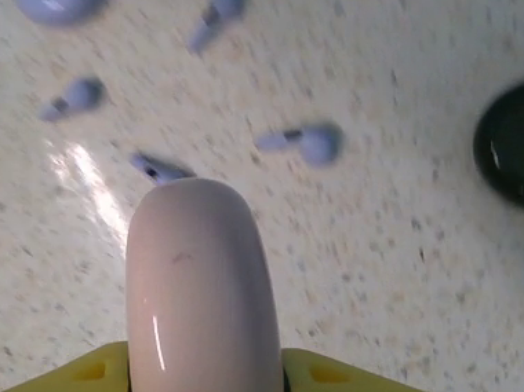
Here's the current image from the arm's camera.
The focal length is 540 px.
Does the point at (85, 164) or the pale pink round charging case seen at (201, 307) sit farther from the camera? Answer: Looks like the point at (85, 164).
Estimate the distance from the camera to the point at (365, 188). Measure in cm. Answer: Around 22.7 centimeters.
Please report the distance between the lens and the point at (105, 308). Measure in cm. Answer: Somewhere near 25.0 centimeters.
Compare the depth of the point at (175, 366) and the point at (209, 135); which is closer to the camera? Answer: The point at (175, 366), I think.
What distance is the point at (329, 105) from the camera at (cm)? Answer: It's about 23.2 centimeters away.
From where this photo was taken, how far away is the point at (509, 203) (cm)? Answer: 21.4 centimeters or so.
